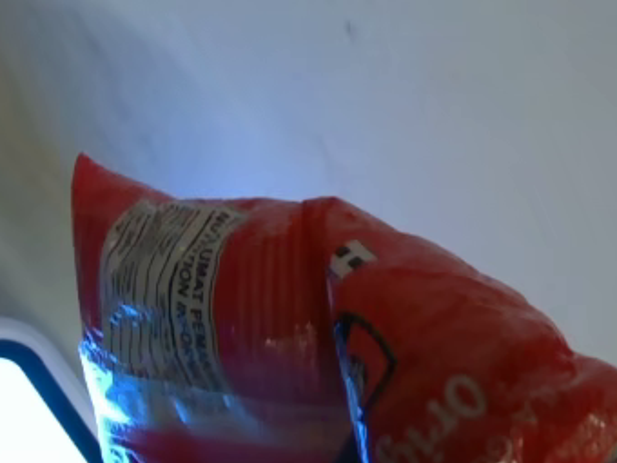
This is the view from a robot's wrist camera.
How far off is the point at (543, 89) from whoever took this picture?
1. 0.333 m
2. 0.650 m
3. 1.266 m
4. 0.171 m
4. 0.171 m
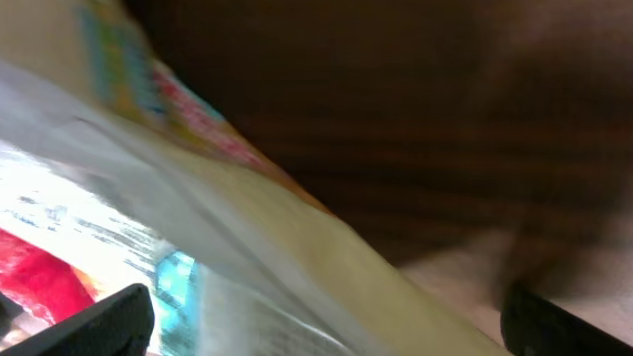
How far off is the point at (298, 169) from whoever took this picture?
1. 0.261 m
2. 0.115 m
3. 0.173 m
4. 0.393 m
2. 0.115 m
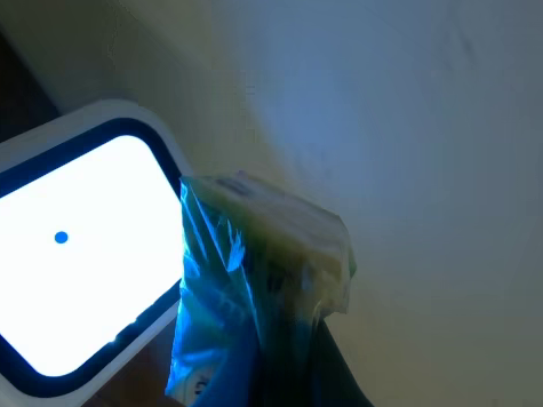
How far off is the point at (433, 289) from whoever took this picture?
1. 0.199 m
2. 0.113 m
1. 0.199 m
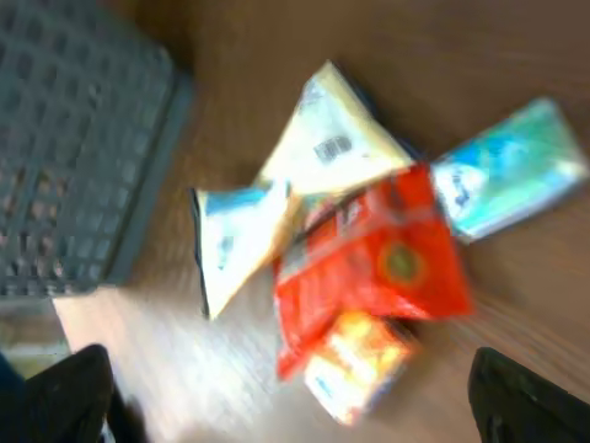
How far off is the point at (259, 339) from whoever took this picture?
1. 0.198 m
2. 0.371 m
2. 0.371 m
